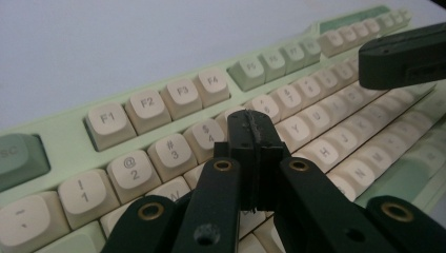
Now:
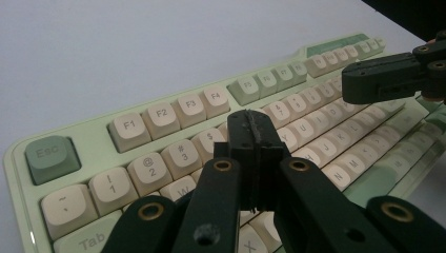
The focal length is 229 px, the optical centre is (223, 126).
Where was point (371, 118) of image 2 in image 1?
[397, 102]
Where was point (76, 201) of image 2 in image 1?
[37, 215]
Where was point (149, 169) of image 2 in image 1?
[131, 171]
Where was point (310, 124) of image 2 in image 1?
[325, 112]
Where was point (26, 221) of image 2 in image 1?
out of view
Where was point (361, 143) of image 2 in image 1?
[385, 133]
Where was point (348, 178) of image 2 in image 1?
[372, 175]
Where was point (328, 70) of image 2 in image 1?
[345, 47]
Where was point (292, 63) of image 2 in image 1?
[304, 41]
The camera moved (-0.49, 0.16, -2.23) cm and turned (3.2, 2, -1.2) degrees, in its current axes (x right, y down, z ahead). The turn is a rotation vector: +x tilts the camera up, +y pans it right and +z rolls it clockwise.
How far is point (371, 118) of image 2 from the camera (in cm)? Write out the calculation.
Same point in image 1: (397, 102)
Lens distortion: small
With the camera's turn undone = (397, 102) rotated by (-3.2, -2, 1.2) degrees = (384, 119)
Disparity in x = 384 - 371 = 13 px
Pixels from centre = 384 - 223 = 161 px
Depth = (focal length × move right - pixels from centre × move ahead) / disparity = (229 × (-0.49) - 161 × (-2.23)) / 13 = (-112.21 - (-359.03)) / 13 = 246.82 / 13 = 19.0 cm
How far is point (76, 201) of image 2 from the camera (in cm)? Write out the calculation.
Same point in image 1: (37, 215)
Lens distortion: small
With the camera's turn undone = (37, 215) rotated by (-3.2, -2, 1.2) degrees = (17, 229)
Disparity in x = 17 - 76 = -59 px
Pixels from centre = 17 - 223 = -206 px
Depth = (focal length × move right - pixels from centre × move ahead) / disparity = (229 × (-0.49) - (-206) × (-2.23)) / (-59) = (-112.21 - 459.38) / (-59) = -571.59 / (-59) = 9.7 cm
